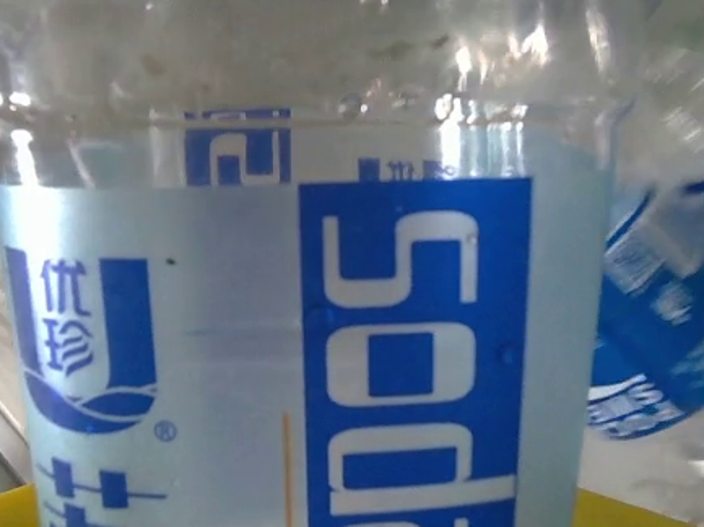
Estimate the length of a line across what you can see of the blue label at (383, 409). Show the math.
Real size: about 1.9 cm
Edge pixels: (306, 409), (519, 409)
Size in pixels = 519 - 306 = 213 px
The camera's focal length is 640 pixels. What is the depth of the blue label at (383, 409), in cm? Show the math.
Distance = focal length * real size / size in pixels = 640 * 1.9 / 213 = 5.7 cm
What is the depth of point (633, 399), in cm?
16.4
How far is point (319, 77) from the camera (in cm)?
5.7
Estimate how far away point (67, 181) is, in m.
0.055
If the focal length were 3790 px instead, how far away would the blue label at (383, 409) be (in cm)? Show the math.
Distance = focal length * real size / size in pixels = 3790 * 1.9 / 213 = 33.8 cm
